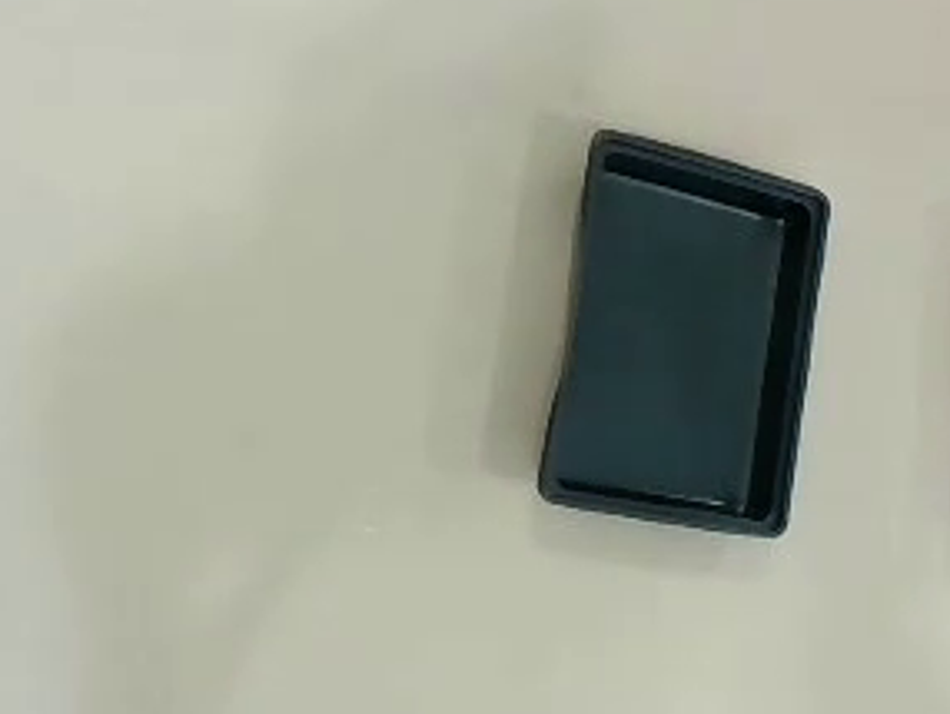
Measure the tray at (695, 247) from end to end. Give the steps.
Physical span ≈ 18.9 cm
Opposite edges: (659, 518), (716, 160)
Span in the image = √((716 − 659)² + (518 − 160)²) = 363 px
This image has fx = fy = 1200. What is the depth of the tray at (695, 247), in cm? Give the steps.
Distance = focal length × physical span / span in the image = 1200 × 18.9 / 363 = 62.5 cm
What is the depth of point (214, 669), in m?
0.550
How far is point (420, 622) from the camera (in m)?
0.584
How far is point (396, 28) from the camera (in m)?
0.571
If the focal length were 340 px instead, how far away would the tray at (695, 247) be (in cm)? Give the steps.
Distance = focal length × physical span / span in the image = 340 × 18.9 / 363 = 17.7 cm
